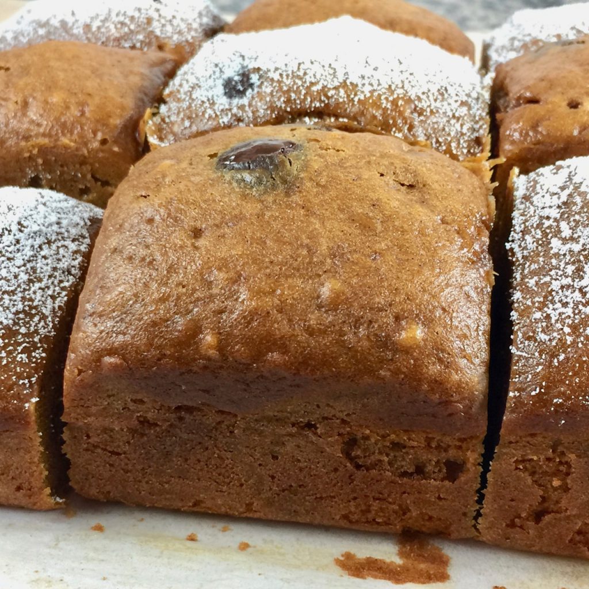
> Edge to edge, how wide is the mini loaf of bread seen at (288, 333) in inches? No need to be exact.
2
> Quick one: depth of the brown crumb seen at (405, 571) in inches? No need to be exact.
5
